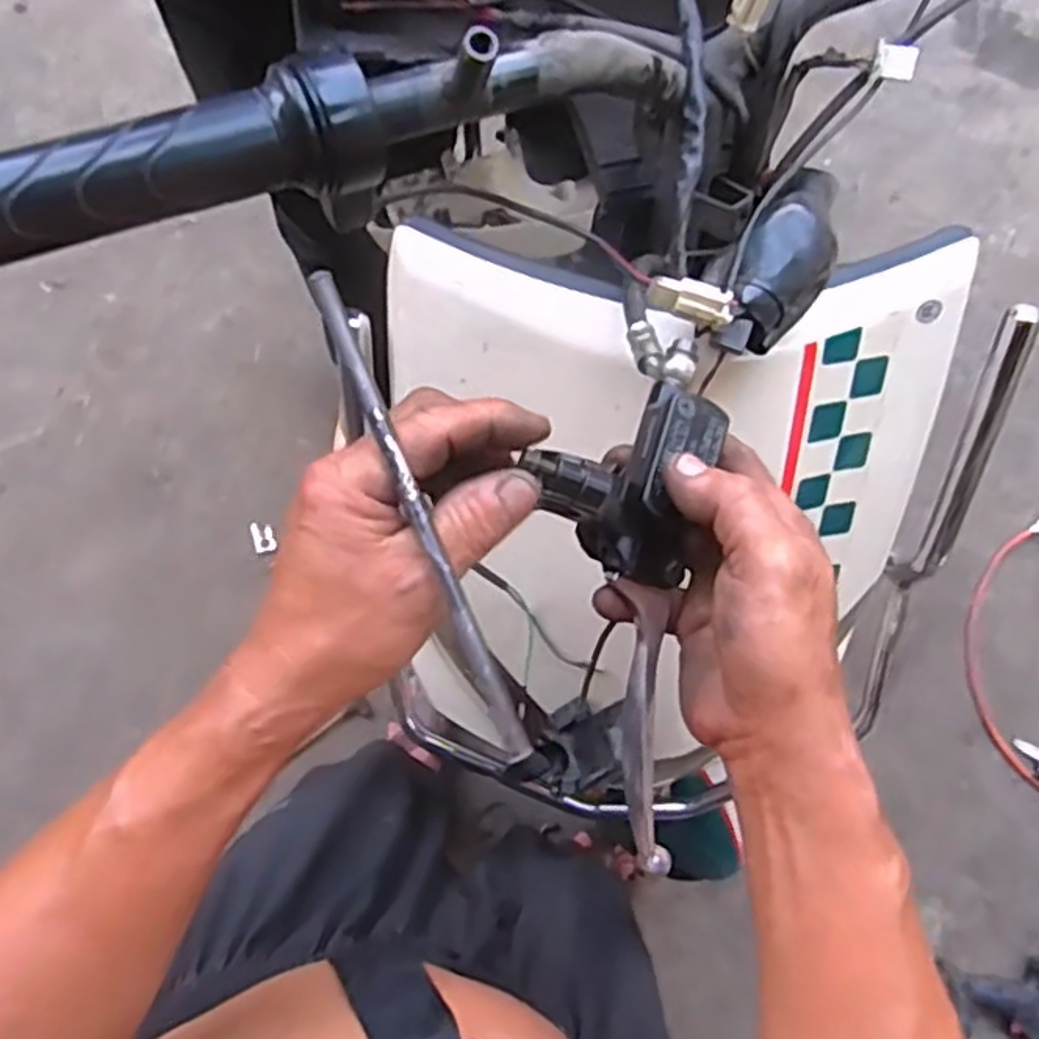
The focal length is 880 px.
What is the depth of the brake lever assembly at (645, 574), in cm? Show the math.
Edges: (714, 402), (639, 858)
Physical span: about 19.5 cm
Span in pixels = sqrt((714 - 639)^2 + (858 - 402)^2) = 462 px
Distance = focal length * physical span / span in pixels = 880 * 19.5 / 462 = 37.1 cm
